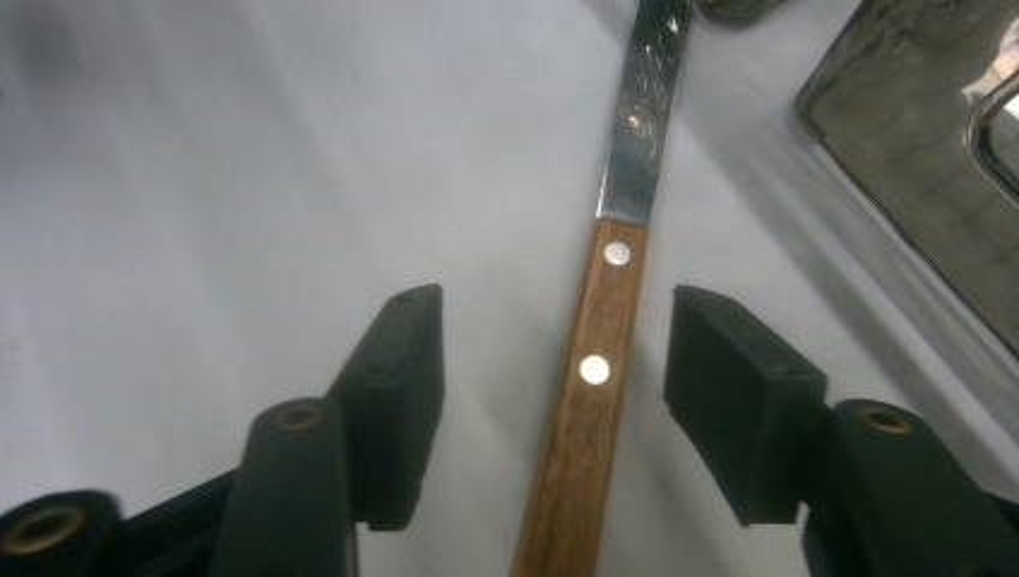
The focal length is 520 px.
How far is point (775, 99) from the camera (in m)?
0.141
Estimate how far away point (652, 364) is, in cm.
12.2
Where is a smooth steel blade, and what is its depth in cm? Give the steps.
Pixel: (657, 42)
Edges: (619, 104), (668, 114)
Size in pixels = sqrt((668 - 619)^2 + (114 - 104)^2) = 50 px
Actual size ≈ 1.3 cm
Distance = focal length * actual size / size in pixels = 520 * 1.3 / 50 = 13.5 cm
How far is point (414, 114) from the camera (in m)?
0.145
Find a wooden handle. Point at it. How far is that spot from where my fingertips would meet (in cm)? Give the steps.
Where the fingertips would meet: at (549, 319), depth ≈ 11.2 cm
Wooden handle: at (561, 530), depth ≈ 10.2 cm
Forward = object depth - fingertip depth = 10.2 - 11.2 = -1.0 cm
Right of the fingertips ≈ 0.1 cm
Down from the fingertips ≈ 4.1 cm
Straight-line distance = sqrt(forward^2 + right^2 + down^2) = sqrt((-1.0)^2 + 0.1^2 + 4.1^2) = 4.2 cm
